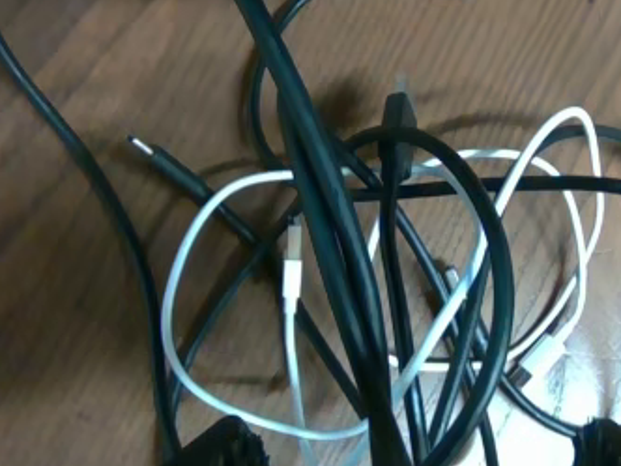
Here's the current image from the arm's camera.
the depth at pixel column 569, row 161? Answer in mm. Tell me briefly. That's 237 millimeters.
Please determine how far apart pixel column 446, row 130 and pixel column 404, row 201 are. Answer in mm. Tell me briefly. ~34 millimeters
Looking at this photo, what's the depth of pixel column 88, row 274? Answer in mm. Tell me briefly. Maybe 227 millimeters.
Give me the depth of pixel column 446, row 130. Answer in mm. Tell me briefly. Approximately 237 millimeters.
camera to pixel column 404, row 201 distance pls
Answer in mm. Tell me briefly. Estimated at 233 millimeters.
